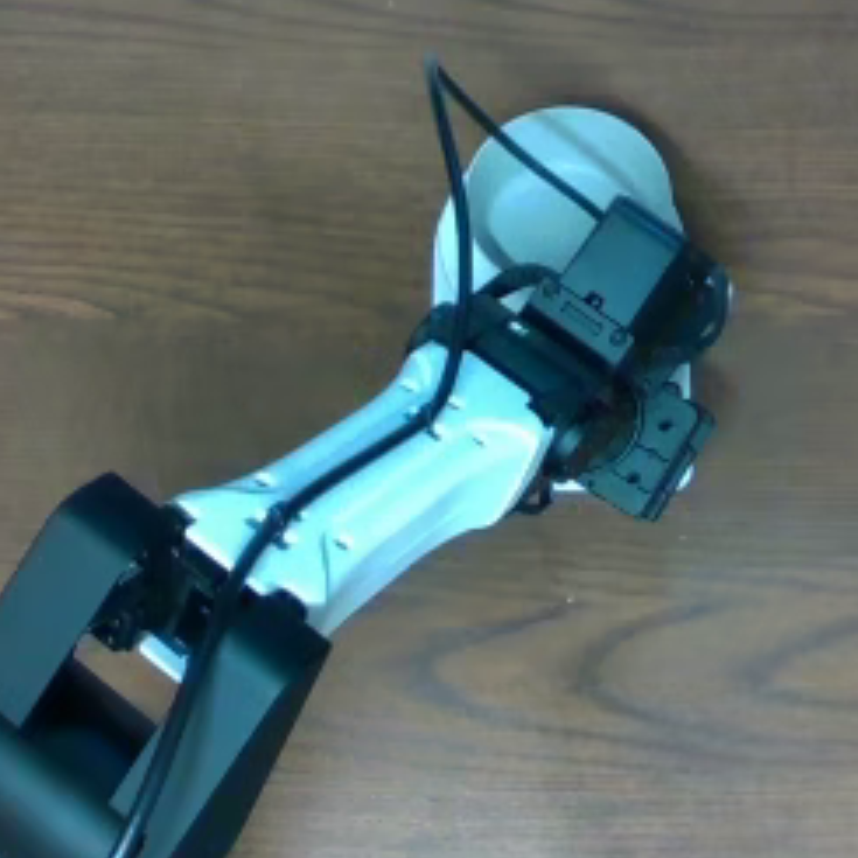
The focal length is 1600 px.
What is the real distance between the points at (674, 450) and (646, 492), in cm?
2.5
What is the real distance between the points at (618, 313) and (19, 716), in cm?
32.1
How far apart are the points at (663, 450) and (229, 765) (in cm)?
39.2
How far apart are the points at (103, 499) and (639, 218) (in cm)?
29.9
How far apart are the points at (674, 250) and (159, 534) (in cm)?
29.4
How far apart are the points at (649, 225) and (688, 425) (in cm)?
14.5
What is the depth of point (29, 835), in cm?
47.6
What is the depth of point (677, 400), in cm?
80.3
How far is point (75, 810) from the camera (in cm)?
47.5
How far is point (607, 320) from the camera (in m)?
0.69
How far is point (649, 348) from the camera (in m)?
0.72
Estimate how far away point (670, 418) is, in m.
0.80
